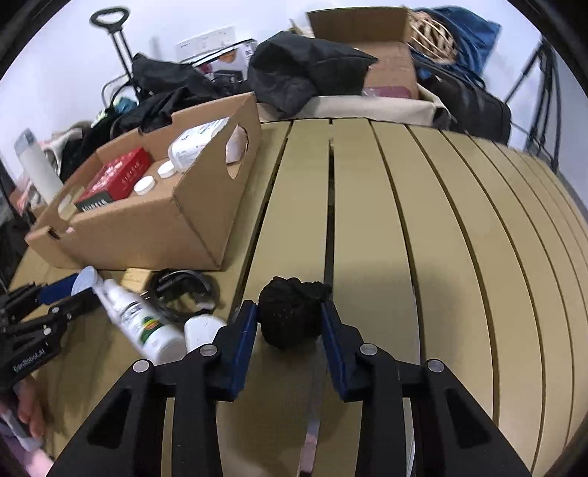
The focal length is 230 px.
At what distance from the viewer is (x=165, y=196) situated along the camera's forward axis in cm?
10.3

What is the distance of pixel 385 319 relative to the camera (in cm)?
12.3

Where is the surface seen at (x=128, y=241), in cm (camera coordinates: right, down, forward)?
(-11.4, 0.1, 13.0)

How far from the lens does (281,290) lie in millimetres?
115

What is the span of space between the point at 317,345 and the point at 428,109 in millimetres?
406

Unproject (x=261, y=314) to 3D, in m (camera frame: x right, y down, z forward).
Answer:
(-0.016, 0.038, 0.110)

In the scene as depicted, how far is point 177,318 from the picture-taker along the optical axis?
0.120m

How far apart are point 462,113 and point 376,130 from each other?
17.4 cm

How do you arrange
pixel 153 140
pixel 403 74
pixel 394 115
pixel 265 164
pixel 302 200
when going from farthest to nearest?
pixel 403 74
pixel 394 115
pixel 153 140
pixel 265 164
pixel 302 200

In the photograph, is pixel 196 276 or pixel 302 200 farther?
pixel 302 200

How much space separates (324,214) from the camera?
0.604ft

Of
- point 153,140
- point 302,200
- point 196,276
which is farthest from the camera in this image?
point 153,140

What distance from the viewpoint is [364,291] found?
136mm

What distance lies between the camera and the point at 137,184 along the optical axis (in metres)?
0.244

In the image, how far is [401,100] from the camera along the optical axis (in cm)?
30.6

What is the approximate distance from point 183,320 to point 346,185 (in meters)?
0.172

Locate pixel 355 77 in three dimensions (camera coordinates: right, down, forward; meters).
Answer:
(0.095, -0.245, 0.278)

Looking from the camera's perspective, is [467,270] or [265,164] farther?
[265,164]

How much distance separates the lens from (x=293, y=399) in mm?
101

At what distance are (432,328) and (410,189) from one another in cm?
12.9

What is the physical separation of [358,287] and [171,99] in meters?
0.529

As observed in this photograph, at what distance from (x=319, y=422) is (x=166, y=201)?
5.50 inches

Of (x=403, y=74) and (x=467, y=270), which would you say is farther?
(x=403, y=74)
